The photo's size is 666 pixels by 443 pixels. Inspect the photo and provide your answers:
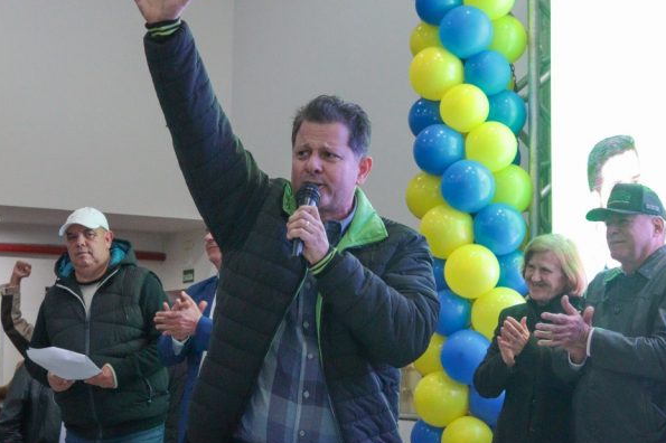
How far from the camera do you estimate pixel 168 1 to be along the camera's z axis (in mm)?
2018

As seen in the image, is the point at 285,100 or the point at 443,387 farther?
the point at 285,100

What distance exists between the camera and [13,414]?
15.5ft

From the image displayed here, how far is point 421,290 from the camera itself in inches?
87.1

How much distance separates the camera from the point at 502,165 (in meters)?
4.64

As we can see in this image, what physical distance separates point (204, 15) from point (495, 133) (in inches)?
207

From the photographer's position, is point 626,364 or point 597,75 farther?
point 597,75

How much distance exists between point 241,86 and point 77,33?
142cm

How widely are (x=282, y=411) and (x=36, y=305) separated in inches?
328

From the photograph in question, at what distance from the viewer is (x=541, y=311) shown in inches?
147

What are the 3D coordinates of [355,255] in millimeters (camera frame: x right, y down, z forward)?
(46, 70, 2224)

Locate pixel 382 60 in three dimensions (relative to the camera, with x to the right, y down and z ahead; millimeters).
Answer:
(331, -1082, 7381)

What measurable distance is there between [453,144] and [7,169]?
16.0ft

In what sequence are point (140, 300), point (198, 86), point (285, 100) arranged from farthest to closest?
point (285, 100), point (140, 300), point (198, 86)

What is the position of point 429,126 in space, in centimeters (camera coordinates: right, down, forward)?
(42, -42, 481)

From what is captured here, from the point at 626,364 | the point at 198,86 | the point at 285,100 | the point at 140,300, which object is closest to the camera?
the point at 198,86

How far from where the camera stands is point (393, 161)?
7.18m

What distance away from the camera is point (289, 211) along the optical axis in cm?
218

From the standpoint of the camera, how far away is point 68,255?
171 inches

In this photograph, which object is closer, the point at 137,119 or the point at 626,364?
the point at 626,364

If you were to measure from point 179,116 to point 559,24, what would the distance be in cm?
315

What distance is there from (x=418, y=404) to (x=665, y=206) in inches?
53.5

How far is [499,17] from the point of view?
15.8 ft
